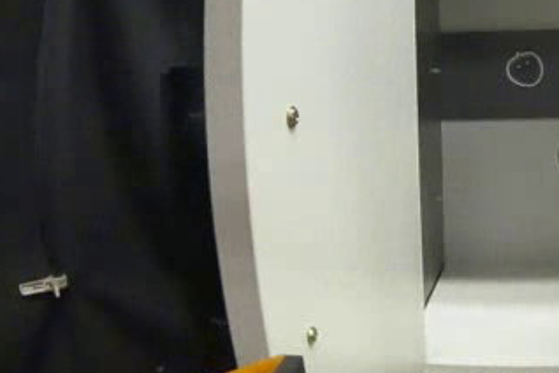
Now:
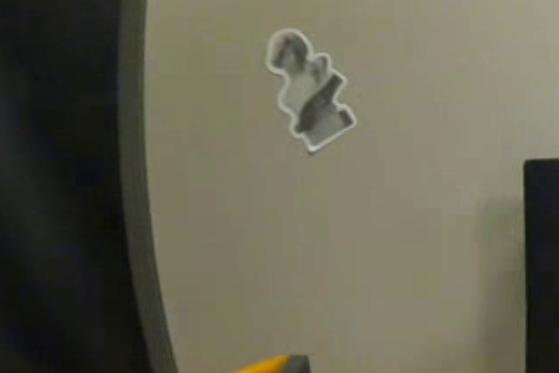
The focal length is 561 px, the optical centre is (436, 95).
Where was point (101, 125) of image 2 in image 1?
hidden
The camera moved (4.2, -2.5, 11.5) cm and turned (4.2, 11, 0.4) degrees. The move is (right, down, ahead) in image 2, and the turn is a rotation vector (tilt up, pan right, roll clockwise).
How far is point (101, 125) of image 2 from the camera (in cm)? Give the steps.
Same point in image 1: hidden, so can't triangulate
Estimated depth: about 72.5 cm
